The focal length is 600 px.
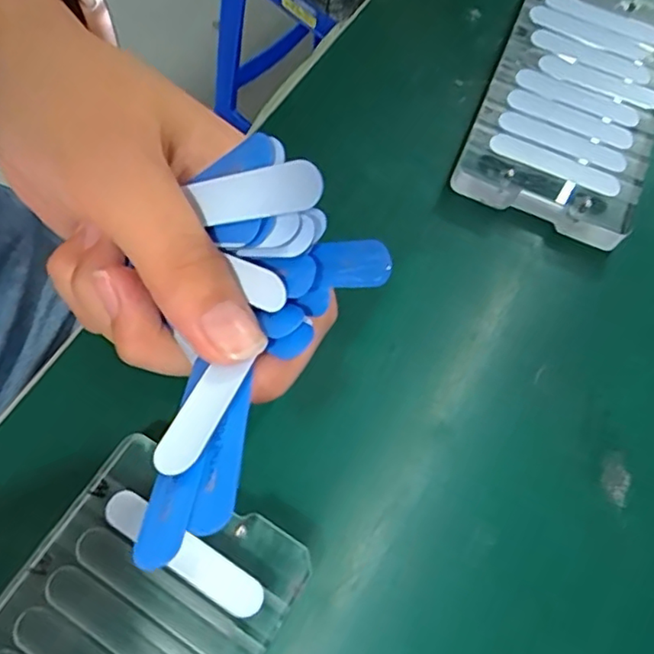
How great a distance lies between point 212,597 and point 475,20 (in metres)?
0.254

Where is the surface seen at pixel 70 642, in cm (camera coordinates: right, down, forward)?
(-6.7, 8.3, 16.0)

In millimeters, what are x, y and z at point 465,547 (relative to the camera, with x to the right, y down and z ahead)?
(43, 68, 187)

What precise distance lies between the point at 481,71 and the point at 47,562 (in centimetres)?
24.1

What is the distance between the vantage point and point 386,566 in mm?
182

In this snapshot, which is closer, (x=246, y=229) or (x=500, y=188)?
(x=246, y=229)

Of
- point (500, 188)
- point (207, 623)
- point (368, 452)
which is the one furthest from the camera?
point (500, 188)

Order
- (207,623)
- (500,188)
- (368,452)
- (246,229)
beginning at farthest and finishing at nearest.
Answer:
(500,188) > (368,452) > (207,623) > (246,229)

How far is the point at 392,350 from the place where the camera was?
207 millimetres

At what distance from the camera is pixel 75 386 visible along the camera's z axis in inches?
7.62

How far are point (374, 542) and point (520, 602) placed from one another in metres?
0.048

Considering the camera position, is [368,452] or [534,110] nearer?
[368,452]

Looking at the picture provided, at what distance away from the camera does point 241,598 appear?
16.6 centimetres

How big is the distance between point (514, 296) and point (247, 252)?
0.391 ft

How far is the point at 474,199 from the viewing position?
0.233m

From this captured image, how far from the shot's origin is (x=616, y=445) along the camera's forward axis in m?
0.199

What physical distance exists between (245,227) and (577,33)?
7.88 inches

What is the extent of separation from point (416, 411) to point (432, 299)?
0.136 feet

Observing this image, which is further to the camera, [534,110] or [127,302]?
[534,110]

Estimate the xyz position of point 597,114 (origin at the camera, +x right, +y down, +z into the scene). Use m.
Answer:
(0.108, -0.085, 0.239)

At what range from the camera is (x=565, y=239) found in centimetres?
23.3

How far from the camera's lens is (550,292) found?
0.220 meters

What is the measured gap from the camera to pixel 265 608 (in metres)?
0.166
